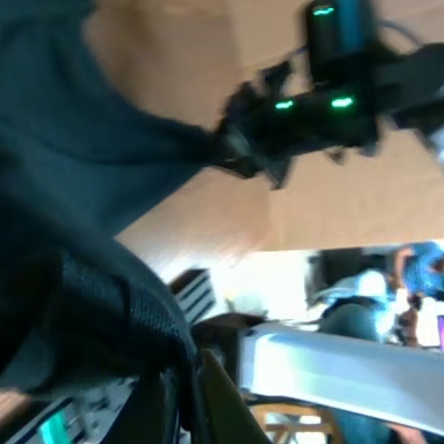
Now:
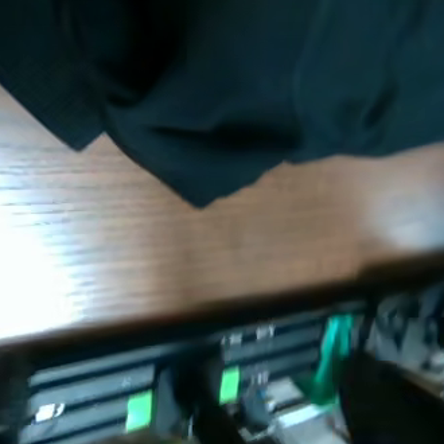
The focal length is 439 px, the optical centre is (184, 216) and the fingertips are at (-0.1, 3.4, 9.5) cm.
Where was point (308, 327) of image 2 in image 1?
[29, 440]
